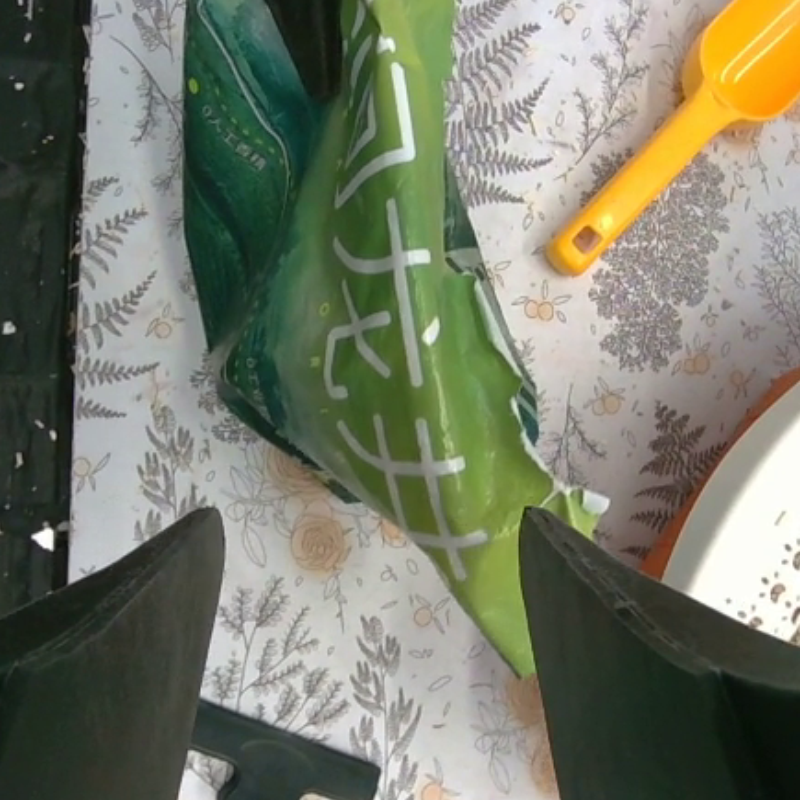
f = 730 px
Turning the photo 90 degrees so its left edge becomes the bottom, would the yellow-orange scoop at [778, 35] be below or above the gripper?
above
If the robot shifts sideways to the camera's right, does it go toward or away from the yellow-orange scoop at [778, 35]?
toward
